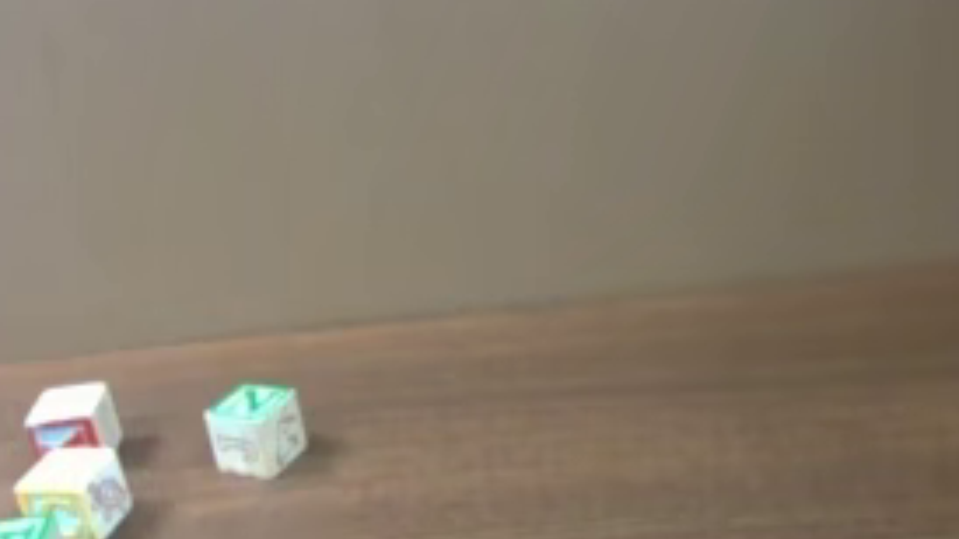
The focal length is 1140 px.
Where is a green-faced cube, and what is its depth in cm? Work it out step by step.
Pixel: (260, 439)
Edges: (211, 432), (302, 432)
Span in pixels = 302 − 211 = 91 px
True span ≈ 3.9 cm
Depth = focal length × true span ÷ span in pixels = 1140 × 3.9 ÷ 91 = 48.9 cm
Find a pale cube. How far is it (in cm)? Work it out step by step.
Pixel: (71, 488)
Edges: (42, 457), (114, 529)
Span in pixels = √((114 − 42)² + (529 − 457)²) = 102 px
True span ≈ 4.1 cm
Depth = focal length × true span ÷ span in pixels = 1140 × 4.1 ÷ 102 = 45.8 cm
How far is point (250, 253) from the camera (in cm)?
61.5
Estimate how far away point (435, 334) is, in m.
0.612
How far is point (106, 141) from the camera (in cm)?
58.2
